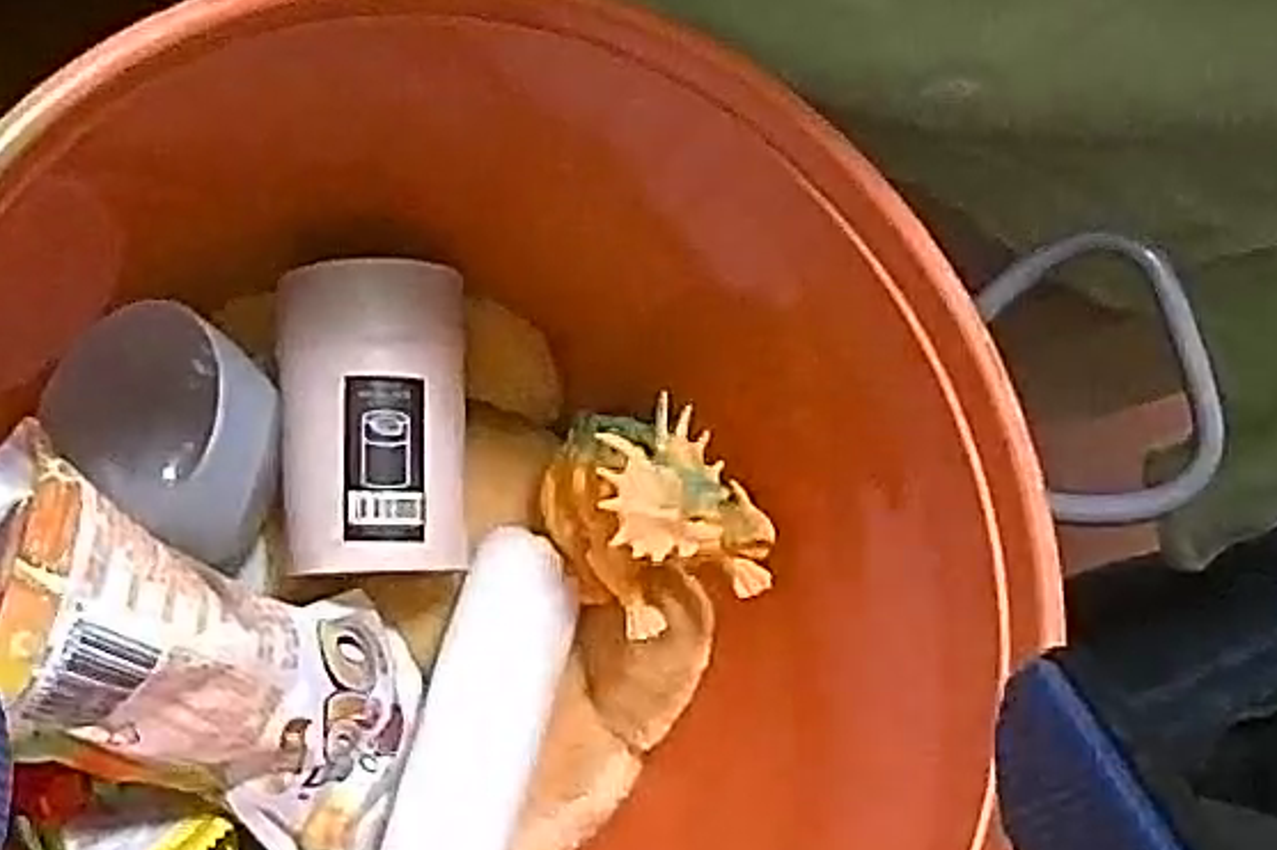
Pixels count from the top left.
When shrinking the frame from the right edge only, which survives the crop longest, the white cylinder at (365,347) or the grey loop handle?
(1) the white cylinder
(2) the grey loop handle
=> (1) the white cylinder
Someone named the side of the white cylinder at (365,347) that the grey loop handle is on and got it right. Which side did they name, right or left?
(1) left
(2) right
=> (2) right
